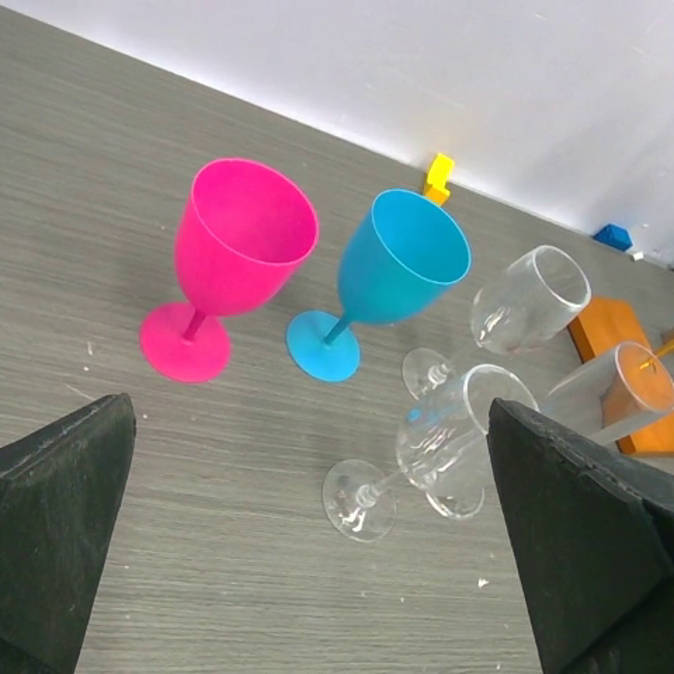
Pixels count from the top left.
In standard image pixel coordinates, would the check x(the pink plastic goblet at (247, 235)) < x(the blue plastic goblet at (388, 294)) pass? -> Yes
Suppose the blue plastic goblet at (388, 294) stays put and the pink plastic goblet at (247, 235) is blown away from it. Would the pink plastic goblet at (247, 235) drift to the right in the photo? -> No
